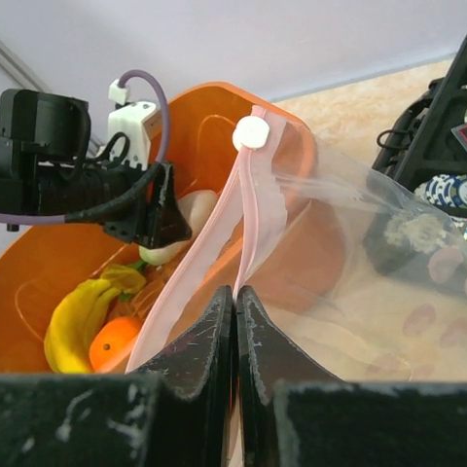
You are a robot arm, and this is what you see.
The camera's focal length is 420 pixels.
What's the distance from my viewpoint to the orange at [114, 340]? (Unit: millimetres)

442 mm.

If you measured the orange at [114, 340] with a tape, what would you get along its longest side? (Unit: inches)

2.6 in.

